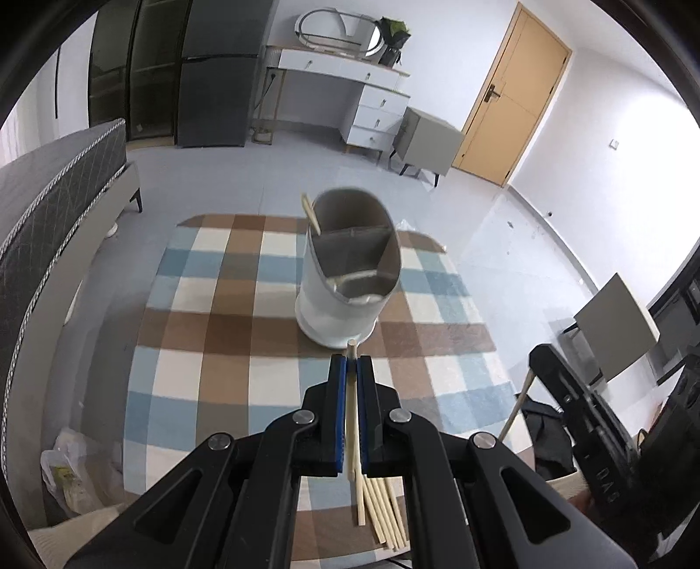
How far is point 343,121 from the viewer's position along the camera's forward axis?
1.838m

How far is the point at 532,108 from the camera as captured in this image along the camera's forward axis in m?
1.842

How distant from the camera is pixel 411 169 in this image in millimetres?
1958

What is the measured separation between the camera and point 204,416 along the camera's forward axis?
25.7cm

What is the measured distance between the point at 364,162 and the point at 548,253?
5.633 ft

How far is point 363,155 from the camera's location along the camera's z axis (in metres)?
1.856

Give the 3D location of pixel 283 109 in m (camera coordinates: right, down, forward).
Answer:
(-0.537, -1.540, 1.752)

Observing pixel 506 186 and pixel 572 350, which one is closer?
pixel 572 350

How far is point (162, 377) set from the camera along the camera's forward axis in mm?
265

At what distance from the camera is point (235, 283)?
0.386 m

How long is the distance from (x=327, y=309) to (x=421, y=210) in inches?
54.29

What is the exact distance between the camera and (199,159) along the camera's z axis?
1.274 metres

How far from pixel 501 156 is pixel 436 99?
3.618ft

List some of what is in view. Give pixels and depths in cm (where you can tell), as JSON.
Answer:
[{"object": "chopstick", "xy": [350, 348]}, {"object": "dark quilted bench", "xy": [52, 184]}, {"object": "grey chair", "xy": [616, 328]}, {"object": "black bag", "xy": [542, 433], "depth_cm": 63.3}, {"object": "checked tablecloth", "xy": [219, 349], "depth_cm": 31.5}, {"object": "plastic bag", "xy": [75, 476]}]

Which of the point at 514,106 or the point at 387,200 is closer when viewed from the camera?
the point at 387,200

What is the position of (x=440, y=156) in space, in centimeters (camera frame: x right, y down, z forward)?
(63.8, -99.8, 163.1)

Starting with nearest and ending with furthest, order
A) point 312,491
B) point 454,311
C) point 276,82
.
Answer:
point 312,491 → point 454,311 → point 276,82

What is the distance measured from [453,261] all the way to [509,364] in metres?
0.561
